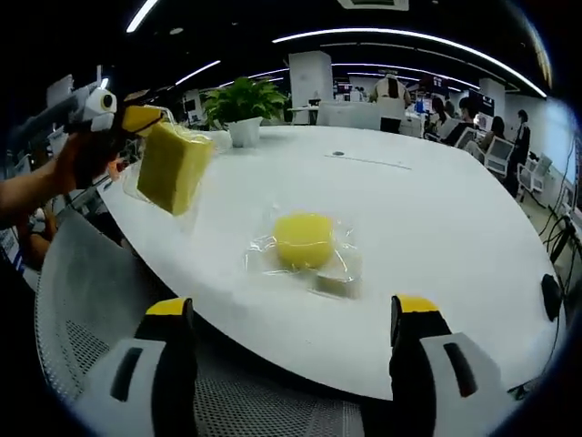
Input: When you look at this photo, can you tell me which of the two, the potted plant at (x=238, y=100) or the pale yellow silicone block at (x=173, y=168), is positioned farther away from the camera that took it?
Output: The potted plant
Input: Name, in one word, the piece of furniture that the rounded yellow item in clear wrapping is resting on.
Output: Table
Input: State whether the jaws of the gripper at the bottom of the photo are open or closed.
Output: The gripper's jaws are open.
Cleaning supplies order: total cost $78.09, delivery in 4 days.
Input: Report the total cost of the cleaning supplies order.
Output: $78.09
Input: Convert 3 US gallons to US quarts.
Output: 3 US gallons is equal to 12 US quarts.
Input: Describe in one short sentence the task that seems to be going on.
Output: Someone seems to be using hand-held grippers to pick up plastic-wrapped yellow items from a table.
